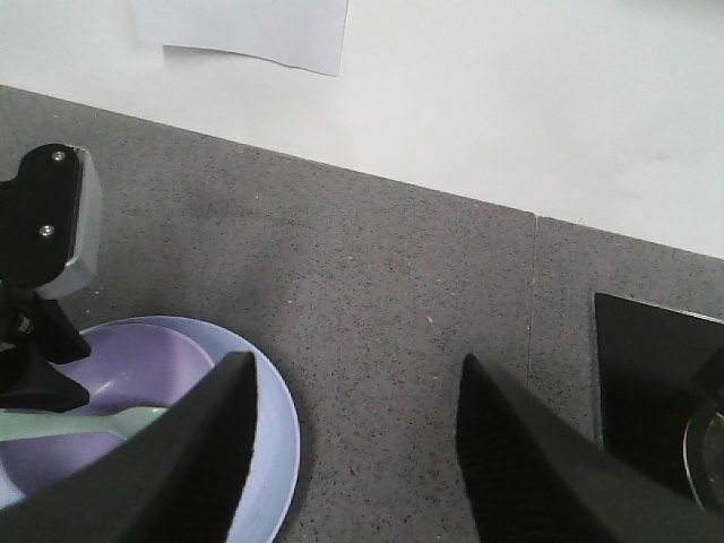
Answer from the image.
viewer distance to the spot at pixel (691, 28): 467 millimeters
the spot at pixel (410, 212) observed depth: 610 millimeters
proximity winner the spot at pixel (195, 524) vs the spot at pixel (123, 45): The spot at pixel (195, 524)
